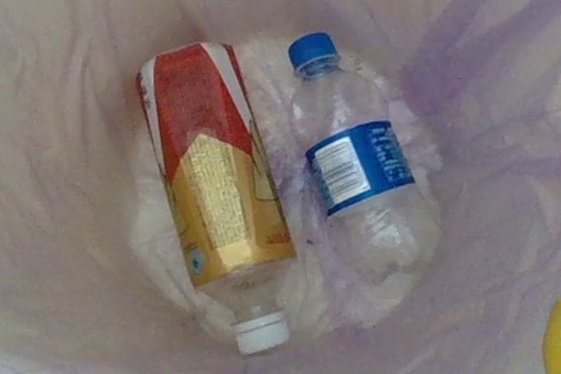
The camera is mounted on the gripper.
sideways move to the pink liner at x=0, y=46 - Left 11 cm
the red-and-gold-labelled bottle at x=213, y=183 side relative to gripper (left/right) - Left
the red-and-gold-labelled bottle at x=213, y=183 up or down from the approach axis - Down
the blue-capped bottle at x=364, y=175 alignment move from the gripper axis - Right 6 cm and down 11 cm
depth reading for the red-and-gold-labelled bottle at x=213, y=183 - 34 cm
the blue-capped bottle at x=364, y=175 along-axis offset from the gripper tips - 22 cm
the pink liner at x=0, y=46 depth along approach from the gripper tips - 18 cm
